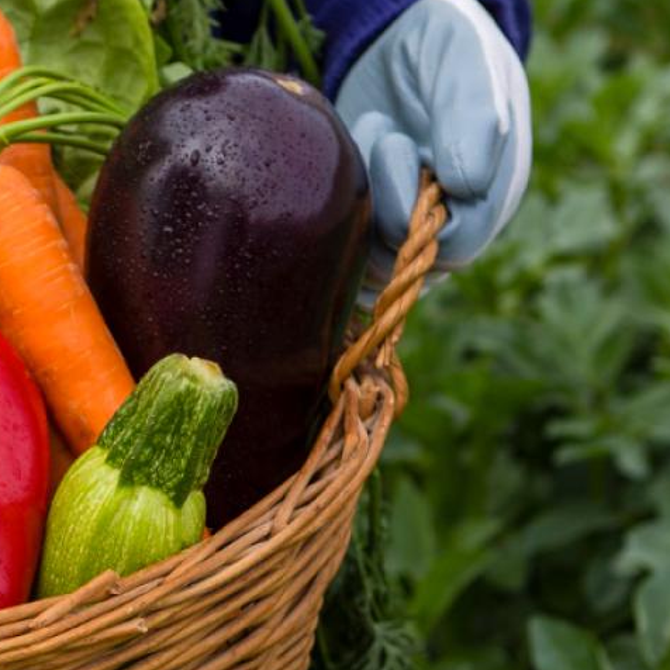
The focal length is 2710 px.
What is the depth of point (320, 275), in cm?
89.9
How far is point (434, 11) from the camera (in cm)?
99.4
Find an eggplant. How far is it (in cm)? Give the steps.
Position in the image: (234, 256)
Opposite edges: (217, 71), (258, 500)
Size in the image = √((258 - 217)² + (500 - 71)²) = 431 px
True size ≈ 14.3 cm
Distance = focal length × true size / size in the image = 2710 × 14.3 / 431 = 89.9 cm
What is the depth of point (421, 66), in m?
0.983
